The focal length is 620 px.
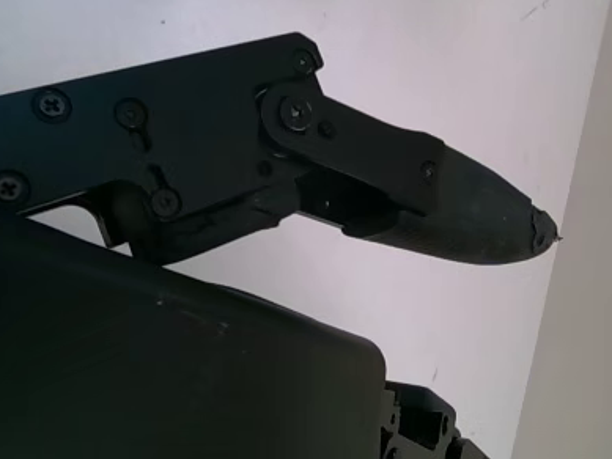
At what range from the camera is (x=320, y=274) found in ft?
1.102

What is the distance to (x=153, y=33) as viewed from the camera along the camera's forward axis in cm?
23.9

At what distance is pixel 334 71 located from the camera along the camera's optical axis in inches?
12.85

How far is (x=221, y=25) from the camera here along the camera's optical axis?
26.5cm

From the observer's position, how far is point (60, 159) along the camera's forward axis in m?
0.071

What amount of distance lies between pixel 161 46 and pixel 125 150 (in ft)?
0.595

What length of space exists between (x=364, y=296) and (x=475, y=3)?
0.804 feet

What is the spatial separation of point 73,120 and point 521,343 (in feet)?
1.839

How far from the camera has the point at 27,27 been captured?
0.668ft

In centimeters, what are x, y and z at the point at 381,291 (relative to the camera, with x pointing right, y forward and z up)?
(4.7, 38.3, -3.8)

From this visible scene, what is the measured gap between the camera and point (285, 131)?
3.33 inches

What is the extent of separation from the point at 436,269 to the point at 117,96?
379mm

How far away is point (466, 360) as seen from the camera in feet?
1.581

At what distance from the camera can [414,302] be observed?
1.360 feet

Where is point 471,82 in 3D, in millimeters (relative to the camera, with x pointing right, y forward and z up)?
(124, 453, 111)

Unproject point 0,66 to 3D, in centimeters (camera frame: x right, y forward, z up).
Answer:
(-9.7, 19.8, 5.2)

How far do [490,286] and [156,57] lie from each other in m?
0.359

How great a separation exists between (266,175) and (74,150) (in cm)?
2.5
